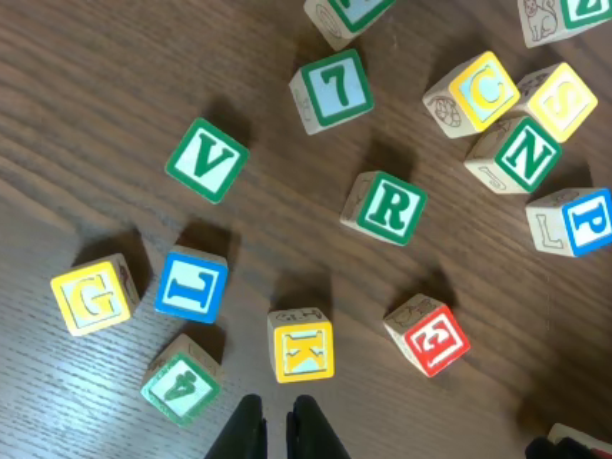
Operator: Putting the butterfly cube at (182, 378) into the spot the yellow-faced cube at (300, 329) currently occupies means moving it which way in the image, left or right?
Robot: right
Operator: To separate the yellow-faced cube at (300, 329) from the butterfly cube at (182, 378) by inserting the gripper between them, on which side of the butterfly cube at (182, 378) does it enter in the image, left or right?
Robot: right
